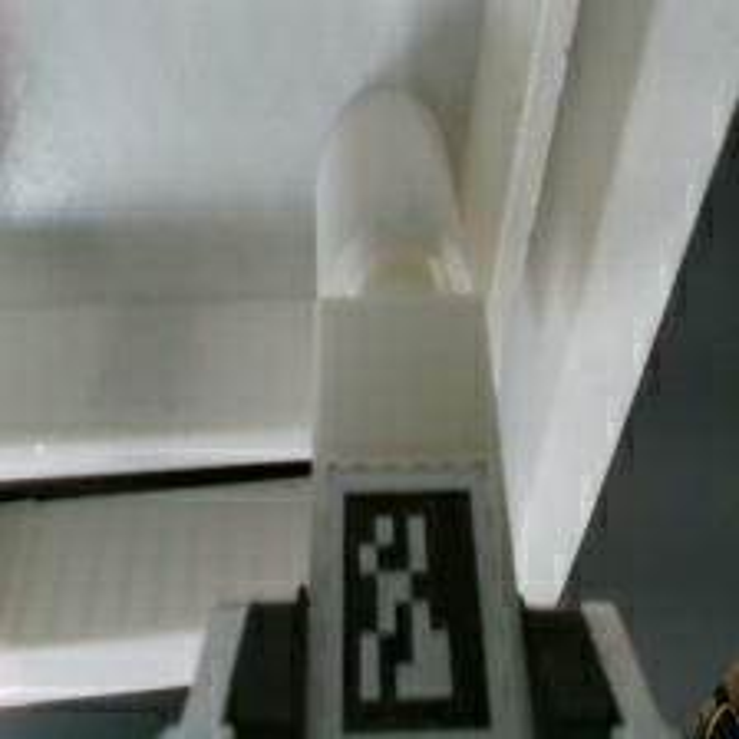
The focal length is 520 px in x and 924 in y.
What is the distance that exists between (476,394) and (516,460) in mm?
63

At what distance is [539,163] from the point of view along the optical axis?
114 mm

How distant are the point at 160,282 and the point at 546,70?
0.100m

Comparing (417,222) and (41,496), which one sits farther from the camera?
(41,496)

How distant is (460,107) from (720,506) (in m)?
0.164

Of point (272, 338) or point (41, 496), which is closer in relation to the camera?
point (272, 338)

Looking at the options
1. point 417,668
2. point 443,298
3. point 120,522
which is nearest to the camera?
point 417,668

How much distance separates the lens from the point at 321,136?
0.124 meters

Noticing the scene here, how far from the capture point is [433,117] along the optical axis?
0.121 meters

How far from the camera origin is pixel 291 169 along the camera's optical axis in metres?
0.127

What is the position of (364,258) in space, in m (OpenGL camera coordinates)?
(-0.002, 0.012, -0.102)

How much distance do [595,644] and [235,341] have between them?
102 millimetres

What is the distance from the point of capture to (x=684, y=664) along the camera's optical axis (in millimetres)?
279

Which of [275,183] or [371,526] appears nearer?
[371,526]

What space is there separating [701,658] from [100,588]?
28.7 cm

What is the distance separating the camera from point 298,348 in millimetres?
145

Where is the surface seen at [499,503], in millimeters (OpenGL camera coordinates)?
(18, -11, -74)

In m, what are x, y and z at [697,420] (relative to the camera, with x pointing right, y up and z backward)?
(0.115, -0.011, -0.186)

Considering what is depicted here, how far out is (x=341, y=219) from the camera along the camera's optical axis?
10.9cm

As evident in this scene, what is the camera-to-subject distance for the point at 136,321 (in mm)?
143

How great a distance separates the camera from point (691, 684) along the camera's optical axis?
292 millimetres

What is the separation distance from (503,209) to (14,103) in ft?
0.361

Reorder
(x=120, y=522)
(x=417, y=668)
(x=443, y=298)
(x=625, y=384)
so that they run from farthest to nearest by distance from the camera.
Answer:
(x=120, y=522), (x=625, y=384), (x=443, y=298), (x=417, y=668)
